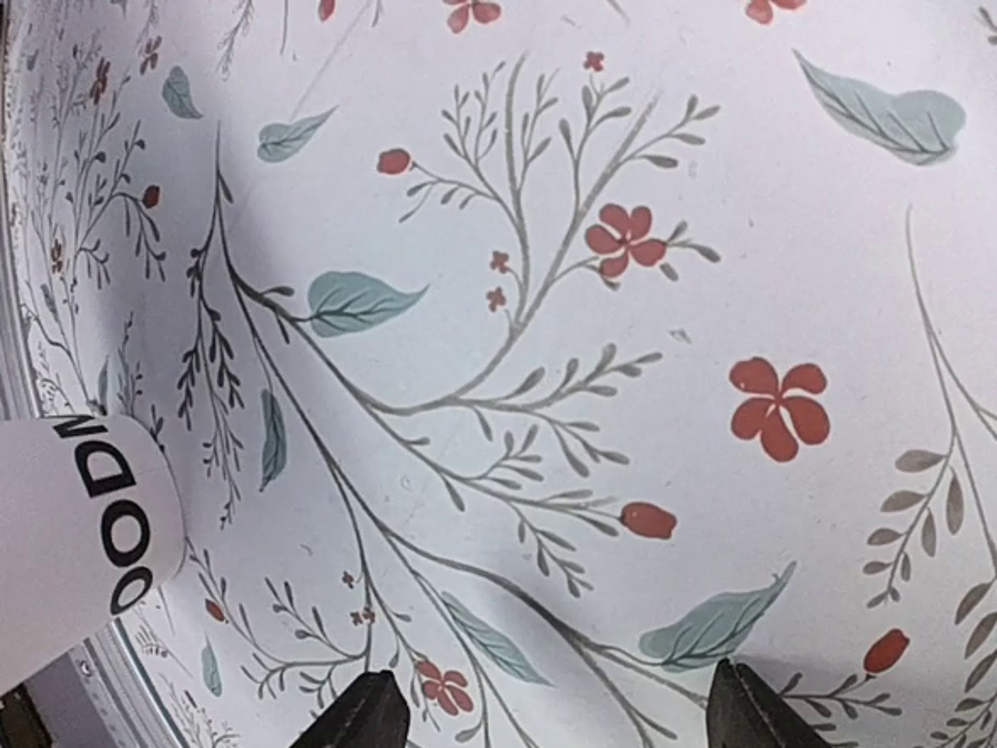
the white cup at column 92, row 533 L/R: left
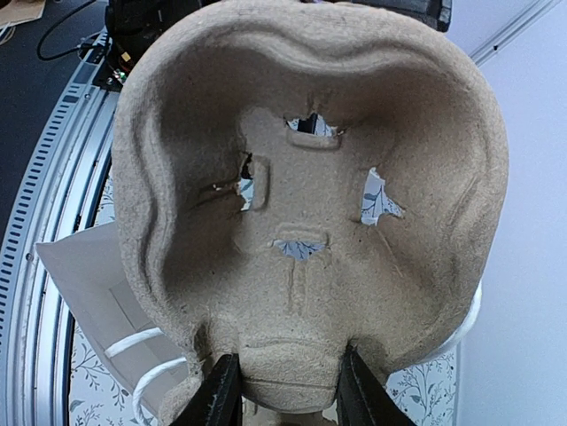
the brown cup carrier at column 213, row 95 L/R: left
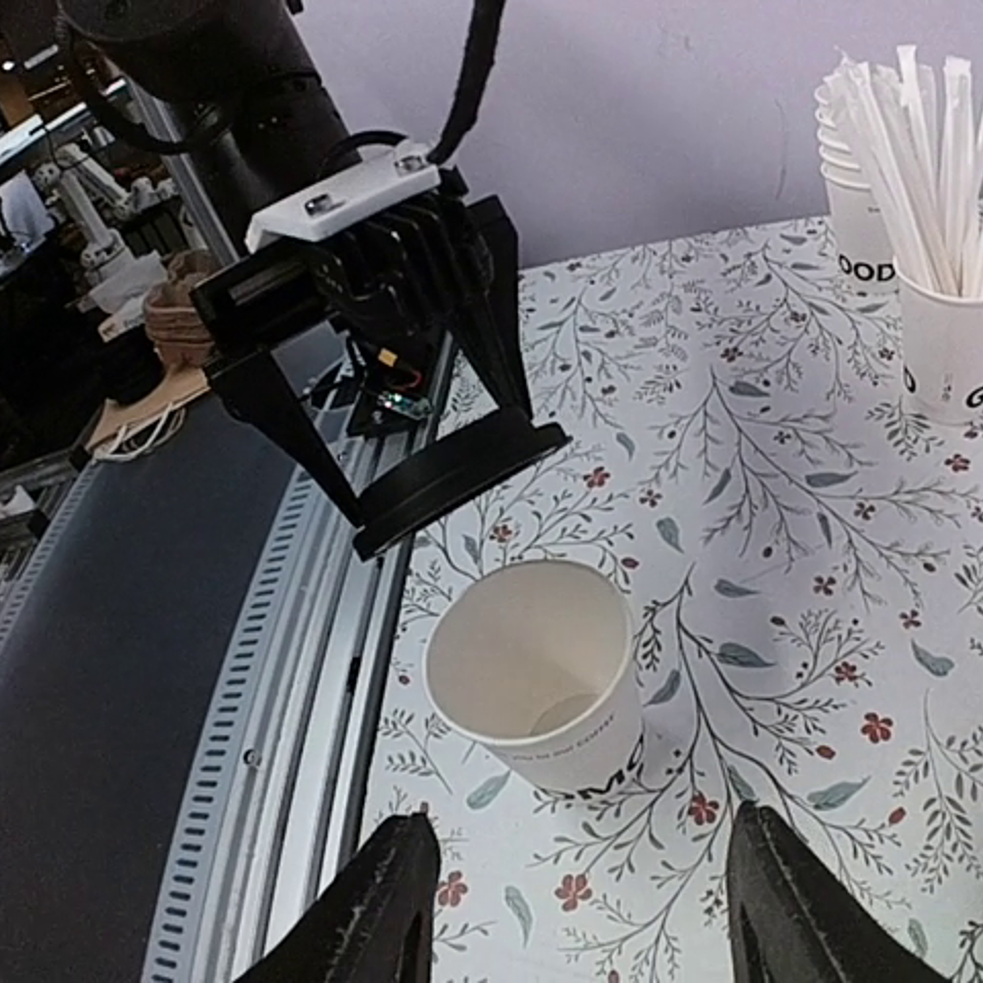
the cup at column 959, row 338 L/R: right
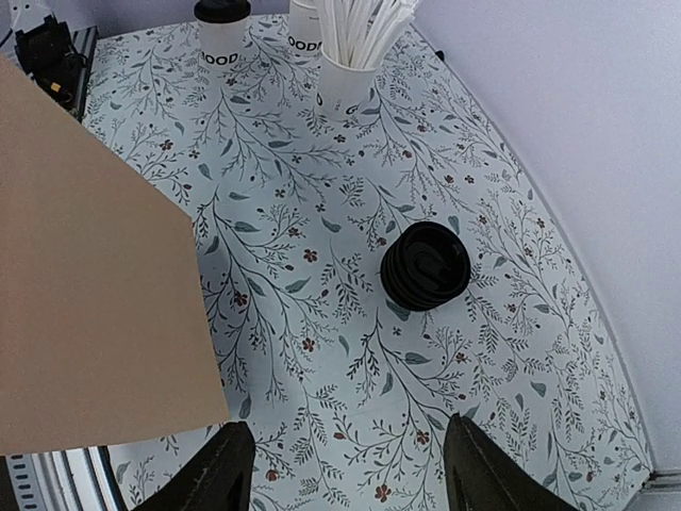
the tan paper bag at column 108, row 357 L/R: left
